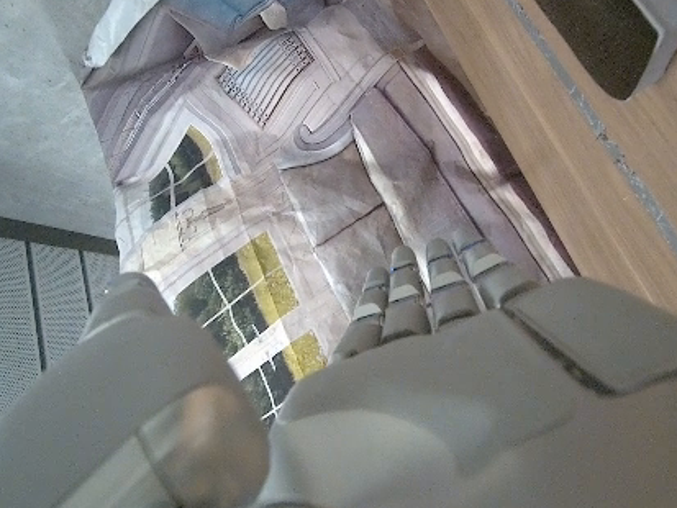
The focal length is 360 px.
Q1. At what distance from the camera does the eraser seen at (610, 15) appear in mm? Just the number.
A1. 186

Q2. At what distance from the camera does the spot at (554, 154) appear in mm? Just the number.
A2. 411

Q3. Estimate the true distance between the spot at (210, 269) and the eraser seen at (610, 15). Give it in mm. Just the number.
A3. 653

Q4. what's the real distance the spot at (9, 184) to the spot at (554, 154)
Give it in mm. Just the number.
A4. 1614

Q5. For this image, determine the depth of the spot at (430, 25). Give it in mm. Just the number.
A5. 659

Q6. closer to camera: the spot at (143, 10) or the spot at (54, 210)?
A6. spot at (143, 10)

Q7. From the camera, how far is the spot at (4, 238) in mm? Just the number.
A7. 1378

